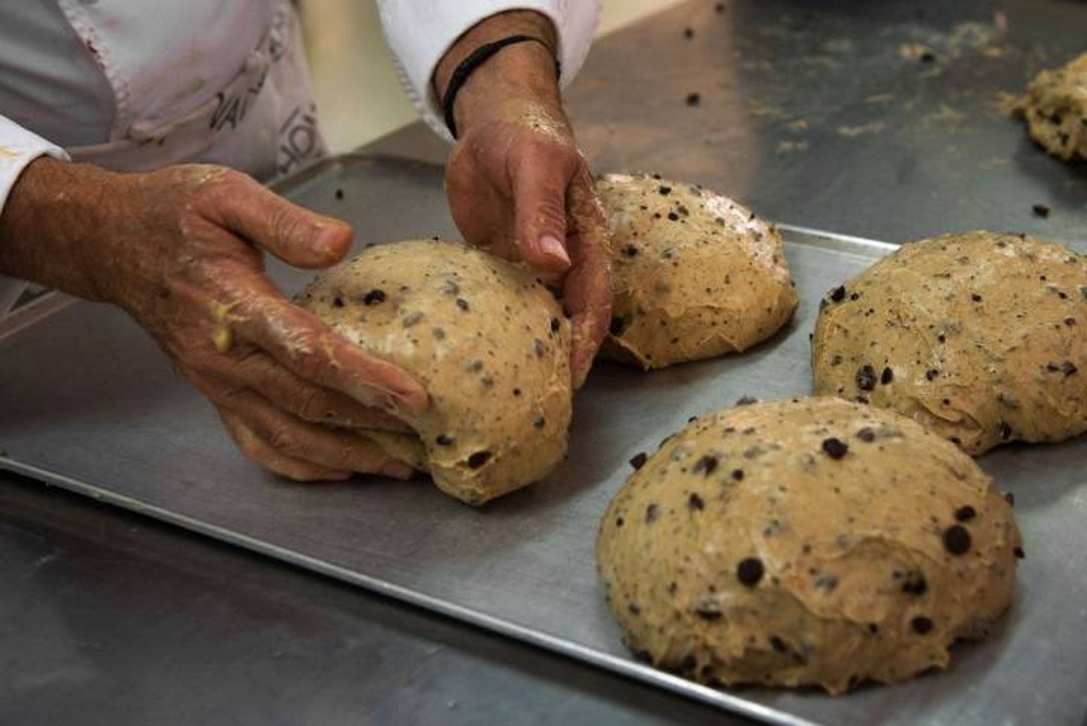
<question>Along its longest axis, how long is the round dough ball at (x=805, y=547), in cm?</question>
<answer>19.5 centimeters</answer>
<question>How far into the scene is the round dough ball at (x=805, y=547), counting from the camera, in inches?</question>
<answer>33.4 inches</answer>
